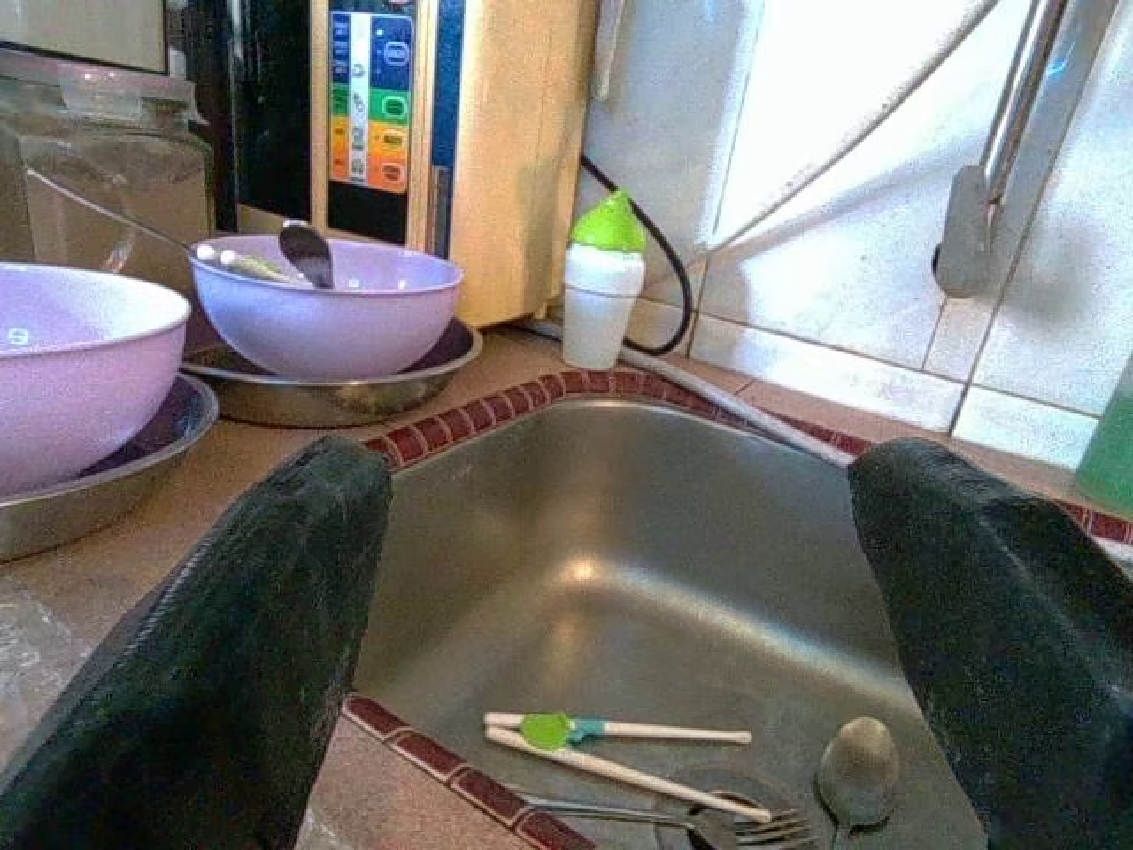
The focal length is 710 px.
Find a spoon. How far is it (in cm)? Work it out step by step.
Location: (859, 772)
Endpoints: (815, 776), (898, 776)
Size in the image = 898 - 815 = 83 px
True size ~ 4.7 cm
Depth = focal length * true size / size in the image = 710 * 4.7 / 83 = 40.2 cm
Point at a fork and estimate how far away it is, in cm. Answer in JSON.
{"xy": [709, 820], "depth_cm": 35.4}
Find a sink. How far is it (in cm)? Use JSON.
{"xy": [620, 551], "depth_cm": 49.0}
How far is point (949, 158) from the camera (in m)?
0.434
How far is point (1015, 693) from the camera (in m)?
0.067
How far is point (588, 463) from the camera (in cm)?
47.0
